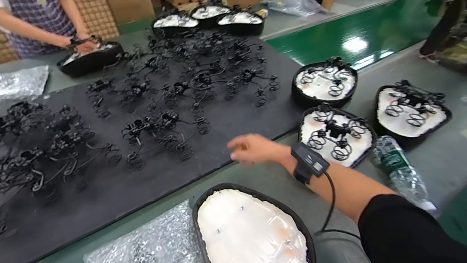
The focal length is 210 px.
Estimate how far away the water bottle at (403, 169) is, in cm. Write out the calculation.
Opposite edges: (378, 137), (428, 211)
Physical span: about 25.1 cm
Apparent span = sqrt((428 - 378)^2 + (211 - 137)^2) = 89 px
Depth = focal length * physical span / apparent span = 210 * 25.1 / 89 = 59.2 cm
